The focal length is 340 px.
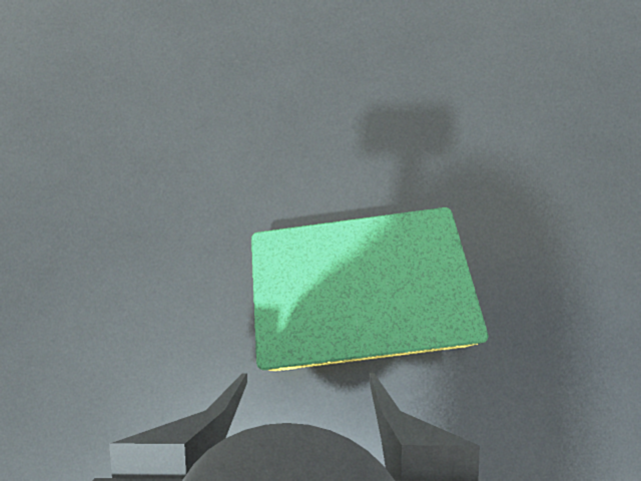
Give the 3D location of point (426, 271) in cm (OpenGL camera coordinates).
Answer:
(5.4, -1.5, -17.0)

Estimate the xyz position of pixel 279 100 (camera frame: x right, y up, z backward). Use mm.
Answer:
(-31, 106, -255)

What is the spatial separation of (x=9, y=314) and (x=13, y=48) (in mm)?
250

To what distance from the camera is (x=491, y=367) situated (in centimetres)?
17.7

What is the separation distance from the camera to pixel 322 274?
6.83 inches

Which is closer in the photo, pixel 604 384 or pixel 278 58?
pixel 604 384

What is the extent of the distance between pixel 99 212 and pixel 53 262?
0.135 feet

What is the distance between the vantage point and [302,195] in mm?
223

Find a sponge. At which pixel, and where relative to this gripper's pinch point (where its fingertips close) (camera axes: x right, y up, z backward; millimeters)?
(363,291), offset (27, 39, -12)

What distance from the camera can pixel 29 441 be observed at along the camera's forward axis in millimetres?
178

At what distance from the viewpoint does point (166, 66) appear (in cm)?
27.8

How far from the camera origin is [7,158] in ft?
0.83

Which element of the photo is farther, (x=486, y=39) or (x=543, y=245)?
(x=486, y=39)

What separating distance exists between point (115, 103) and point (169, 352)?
202mm

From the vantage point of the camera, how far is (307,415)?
174 mm

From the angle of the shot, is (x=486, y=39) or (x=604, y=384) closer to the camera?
(x=604, y=384)

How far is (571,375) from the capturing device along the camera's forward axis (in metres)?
0.17

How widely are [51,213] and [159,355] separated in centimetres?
13.2
